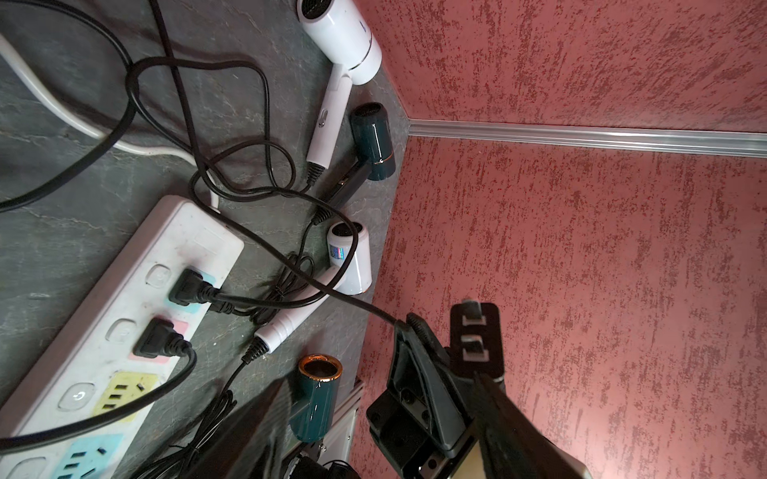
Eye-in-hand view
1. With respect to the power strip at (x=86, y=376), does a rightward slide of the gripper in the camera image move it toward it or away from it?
away from it
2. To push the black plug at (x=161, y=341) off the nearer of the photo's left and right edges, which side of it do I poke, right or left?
right
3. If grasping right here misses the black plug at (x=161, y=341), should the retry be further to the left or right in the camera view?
left
